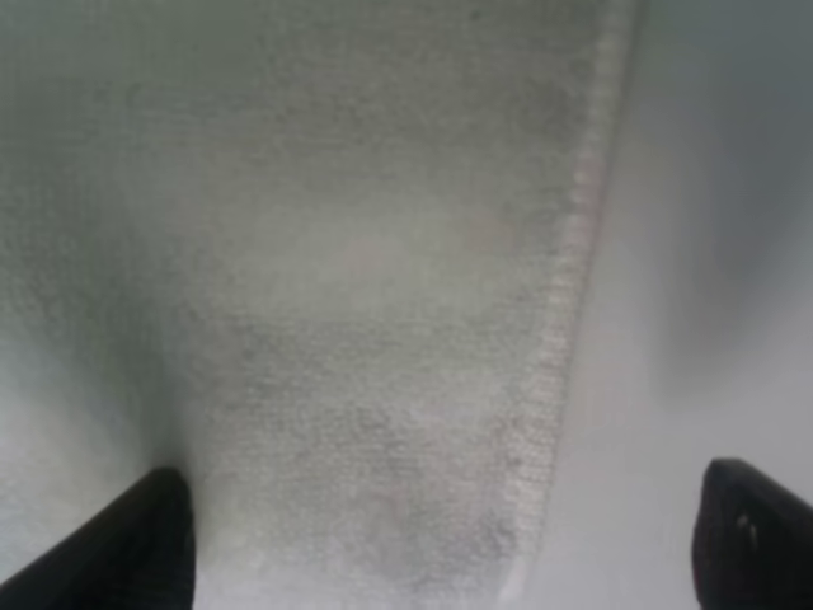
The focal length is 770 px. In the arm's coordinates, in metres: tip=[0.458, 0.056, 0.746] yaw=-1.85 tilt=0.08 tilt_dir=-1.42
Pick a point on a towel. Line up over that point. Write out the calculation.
Towel: at (297, 225)
Where the gripper would land: (428, 458)
Offset right in the picture ~ -0.019 m
Offset up in the picture ~ 0.042 m
Picture right, in the arm's axes = (cos(yaw), sin(yaw)) = (cos(-1.85), sin(-1.85)) = (-0.276, -0.961)
Picture up, in the arm's axes = (-sin(yaw), cos(yaw)) = (0.961, -0.276)
Move = offset right * picture right + offset up * picture up = -0.019 * (-0.276, -0.961) + 0.042 * (0.961, -0.276) = (0.046, 0.007) m
New position = tip + move = (0.458, 0.056) + (0.046, 0.007) = (0.504, 0.063) m
Length of the move = sqrt(0.046**2 + 0.007**2) = 0.047 m
Lined up before moving (within 0.02 m)? 0.047 >= 0.02, so no
